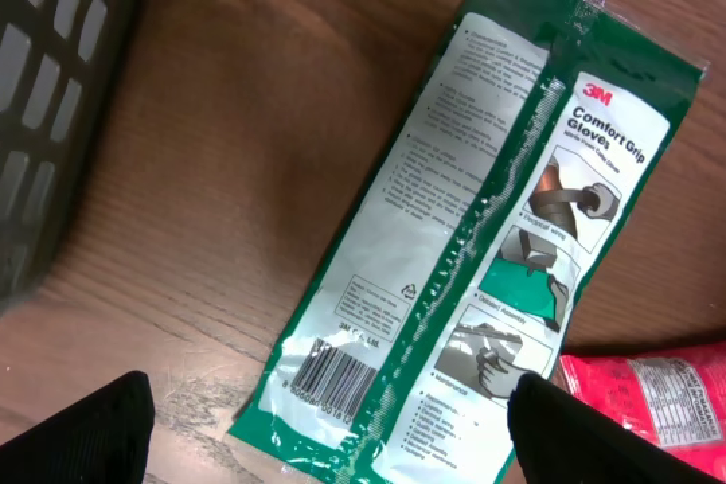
Moving sideways, through which edge could the green glove package leave the frame only after the longer trip: left or right? -> left
Which half of the photo, left or right, would you crop off to get rid of the green glove package? -> right
Moving the red snack bag @ [676, 394] which way, left or right, would make it less off-centre in the picture? -> left
